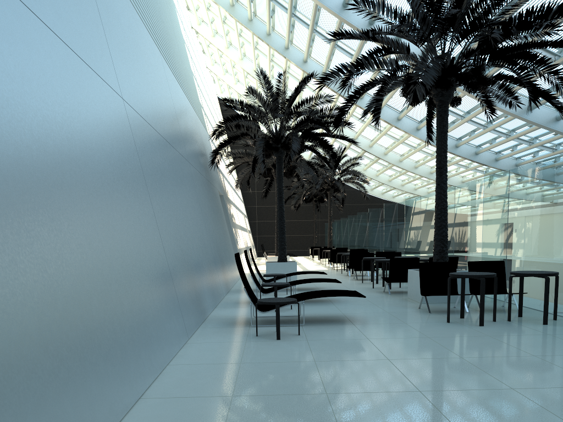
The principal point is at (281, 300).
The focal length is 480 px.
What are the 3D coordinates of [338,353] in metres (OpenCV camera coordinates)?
(0.68, 0.63, 5.68)

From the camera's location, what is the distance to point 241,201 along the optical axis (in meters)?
34.9

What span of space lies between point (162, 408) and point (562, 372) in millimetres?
3802

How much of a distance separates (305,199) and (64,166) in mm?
33706

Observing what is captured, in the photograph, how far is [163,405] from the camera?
397cm

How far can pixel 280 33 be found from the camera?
2063 cm

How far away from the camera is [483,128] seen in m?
18.4

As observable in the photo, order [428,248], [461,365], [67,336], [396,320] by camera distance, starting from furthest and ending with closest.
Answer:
1. [428,248]
2. [396,320]
3. [461,365]
4. [67,336]

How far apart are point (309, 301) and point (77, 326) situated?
753cm

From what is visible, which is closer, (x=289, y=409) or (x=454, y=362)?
(x=289, y=409)

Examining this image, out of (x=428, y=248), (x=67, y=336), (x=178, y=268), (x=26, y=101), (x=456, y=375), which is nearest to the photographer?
(x=67, y=336)

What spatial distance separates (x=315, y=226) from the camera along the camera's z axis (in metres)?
37.1

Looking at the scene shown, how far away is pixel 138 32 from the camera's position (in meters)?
8.71

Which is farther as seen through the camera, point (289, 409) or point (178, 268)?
point (178, 268)

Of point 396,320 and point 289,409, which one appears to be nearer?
point 289,409

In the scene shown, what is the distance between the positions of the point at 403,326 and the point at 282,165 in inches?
382

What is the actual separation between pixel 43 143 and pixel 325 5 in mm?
14162

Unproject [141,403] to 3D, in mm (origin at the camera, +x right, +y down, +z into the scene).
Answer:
(-1176, 870, 4028)

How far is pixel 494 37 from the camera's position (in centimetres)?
766

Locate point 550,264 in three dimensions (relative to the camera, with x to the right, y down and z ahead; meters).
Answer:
(4.60, -0.61, 8.19)

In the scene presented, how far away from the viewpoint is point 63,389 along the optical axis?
9.48ft

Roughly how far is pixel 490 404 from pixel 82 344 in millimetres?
3130

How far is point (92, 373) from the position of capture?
334 cm
